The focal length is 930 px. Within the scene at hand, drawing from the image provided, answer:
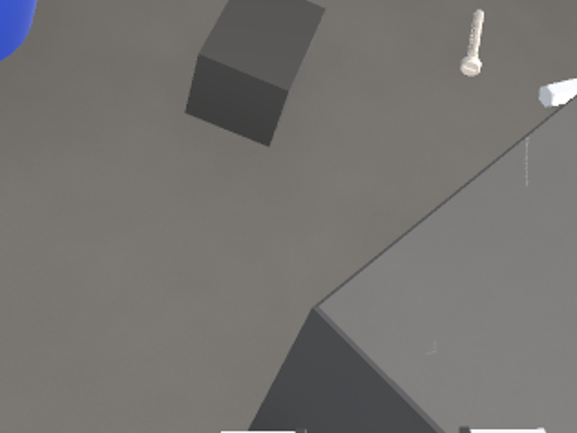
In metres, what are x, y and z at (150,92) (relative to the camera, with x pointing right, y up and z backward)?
(-0.044, 0.040, -0.303)

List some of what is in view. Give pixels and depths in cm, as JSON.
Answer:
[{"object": "bolt", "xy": [472, 61], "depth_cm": 33.8}, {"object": "box", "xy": [535, 335], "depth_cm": 19.7}, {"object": "block", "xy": [252, 59], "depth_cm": 28.4}]

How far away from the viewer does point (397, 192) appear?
0.996 feet

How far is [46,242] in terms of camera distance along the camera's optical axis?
26.4cm

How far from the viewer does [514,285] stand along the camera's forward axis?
0.203 m

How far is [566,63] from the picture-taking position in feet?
1.192

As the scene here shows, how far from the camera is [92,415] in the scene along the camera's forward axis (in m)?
0.239

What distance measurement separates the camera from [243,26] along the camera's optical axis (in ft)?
0.953

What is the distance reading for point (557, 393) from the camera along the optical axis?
0.190 meters

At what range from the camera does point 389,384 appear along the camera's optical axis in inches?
7.20
